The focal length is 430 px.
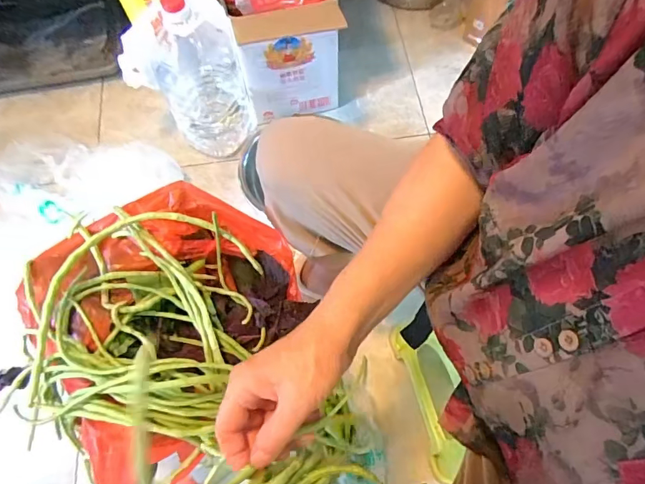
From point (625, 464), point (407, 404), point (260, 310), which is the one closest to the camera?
point (625, 464)

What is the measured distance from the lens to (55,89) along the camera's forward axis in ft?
3.829

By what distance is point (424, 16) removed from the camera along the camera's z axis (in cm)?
121.9

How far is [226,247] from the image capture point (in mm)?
617

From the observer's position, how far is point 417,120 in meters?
1.058

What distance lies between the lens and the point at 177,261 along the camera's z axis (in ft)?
1.913

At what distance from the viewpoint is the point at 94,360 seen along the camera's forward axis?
514mm

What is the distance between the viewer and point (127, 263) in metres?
0.587

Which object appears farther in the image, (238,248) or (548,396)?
(238,248)

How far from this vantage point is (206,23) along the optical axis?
0.857m

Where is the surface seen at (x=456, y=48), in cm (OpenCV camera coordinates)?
(35.6, -50.4, 116.4)

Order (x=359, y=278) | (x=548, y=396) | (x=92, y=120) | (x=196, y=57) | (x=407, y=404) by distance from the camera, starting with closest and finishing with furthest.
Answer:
(x=548, y=396) < (x=359, y=278) < (x=407, y=404) < (x=196, y=57) < (x=92, y=120)

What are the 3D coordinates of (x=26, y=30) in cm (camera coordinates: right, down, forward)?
(-76.4, -54.3, 121.6)

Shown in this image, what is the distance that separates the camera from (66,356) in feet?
1.688

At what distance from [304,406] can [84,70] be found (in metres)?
1.196

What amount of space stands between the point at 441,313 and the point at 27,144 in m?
1.009

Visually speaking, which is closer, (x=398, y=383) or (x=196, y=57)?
(x=398, y=383)

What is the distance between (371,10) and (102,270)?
3.187ft

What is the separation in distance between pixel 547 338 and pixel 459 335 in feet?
0.288

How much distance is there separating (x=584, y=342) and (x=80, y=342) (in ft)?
1.755

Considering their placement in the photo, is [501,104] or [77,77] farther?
[77,77]

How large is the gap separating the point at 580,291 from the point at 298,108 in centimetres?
92.7

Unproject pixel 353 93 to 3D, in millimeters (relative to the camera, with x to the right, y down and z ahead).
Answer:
(80, -368, 1121)
